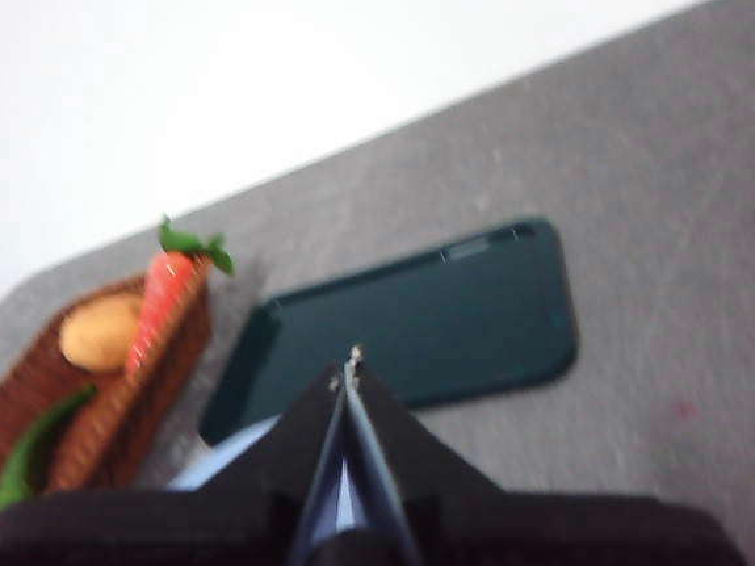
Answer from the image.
Relative to the gripper, where exactly is the pepper near x=21, y=481: left/right, above/below, ahead/behind?
9 inches left; 9 inches down; 9 inches forward.

